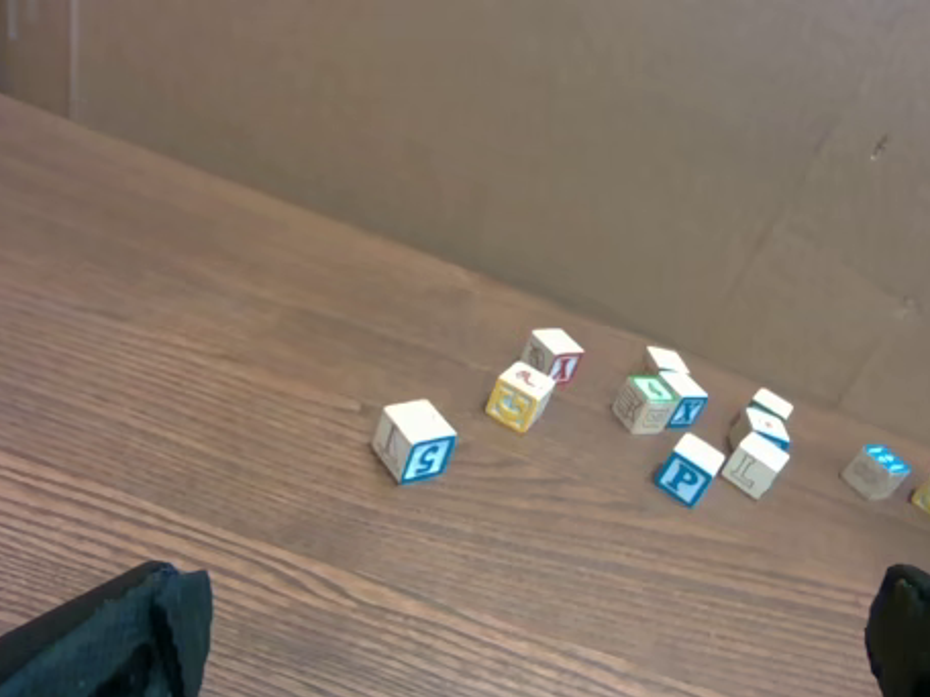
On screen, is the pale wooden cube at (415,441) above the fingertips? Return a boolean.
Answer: True
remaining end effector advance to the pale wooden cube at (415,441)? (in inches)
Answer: 8.6
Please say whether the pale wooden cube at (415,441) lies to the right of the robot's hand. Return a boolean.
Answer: False
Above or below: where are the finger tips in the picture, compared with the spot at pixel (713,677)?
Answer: Above
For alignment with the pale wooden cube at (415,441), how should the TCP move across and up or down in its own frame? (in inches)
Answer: left by 2.0, down by 4.4
